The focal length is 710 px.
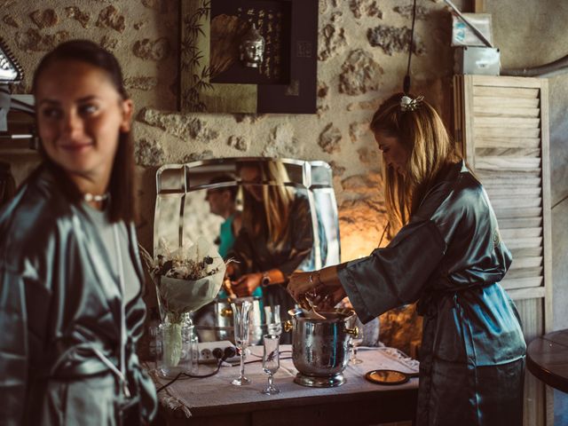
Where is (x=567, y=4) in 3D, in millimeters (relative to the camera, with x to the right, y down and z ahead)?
(1321, -970, 3301)

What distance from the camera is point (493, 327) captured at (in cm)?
220

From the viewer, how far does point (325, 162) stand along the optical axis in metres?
3.06

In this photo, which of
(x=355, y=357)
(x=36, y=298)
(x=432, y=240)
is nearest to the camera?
(x=36, y=298)

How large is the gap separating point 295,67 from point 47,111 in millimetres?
1929

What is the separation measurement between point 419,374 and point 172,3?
1.73 meters

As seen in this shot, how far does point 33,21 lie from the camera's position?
271cm

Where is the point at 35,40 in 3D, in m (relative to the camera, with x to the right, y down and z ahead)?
(-0.95, -0.66, 2.72)

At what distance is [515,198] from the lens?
3.05m

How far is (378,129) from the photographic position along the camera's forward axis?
234cm

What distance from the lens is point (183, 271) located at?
2393mm

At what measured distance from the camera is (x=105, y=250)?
3.86ft

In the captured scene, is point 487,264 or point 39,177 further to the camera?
point 487,264

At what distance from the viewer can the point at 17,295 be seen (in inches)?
41.8

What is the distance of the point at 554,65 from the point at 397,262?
62.7 inches

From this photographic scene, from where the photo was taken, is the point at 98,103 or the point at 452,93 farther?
the point at 452,93

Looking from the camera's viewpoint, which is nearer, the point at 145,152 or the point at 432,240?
the point at 432,240

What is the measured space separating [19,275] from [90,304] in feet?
0.40

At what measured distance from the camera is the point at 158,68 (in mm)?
2865

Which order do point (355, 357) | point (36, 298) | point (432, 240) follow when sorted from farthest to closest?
1. point (355, 357)
2. point (432, 240)
3. point (36, 298)

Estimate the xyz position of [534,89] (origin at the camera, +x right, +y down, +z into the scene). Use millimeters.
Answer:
(1086, -536, 3070)

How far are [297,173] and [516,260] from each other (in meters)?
1.01

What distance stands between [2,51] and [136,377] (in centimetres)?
125
